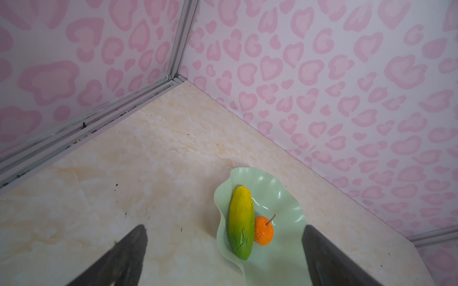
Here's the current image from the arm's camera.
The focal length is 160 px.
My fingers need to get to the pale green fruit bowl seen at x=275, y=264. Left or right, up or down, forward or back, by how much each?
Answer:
0.105 metres to the right; 0.255 metres down; 0.118 metres forward
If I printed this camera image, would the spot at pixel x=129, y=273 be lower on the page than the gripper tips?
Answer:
yes
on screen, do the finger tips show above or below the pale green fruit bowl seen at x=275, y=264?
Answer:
above
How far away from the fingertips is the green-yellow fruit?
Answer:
around 0.238 metres
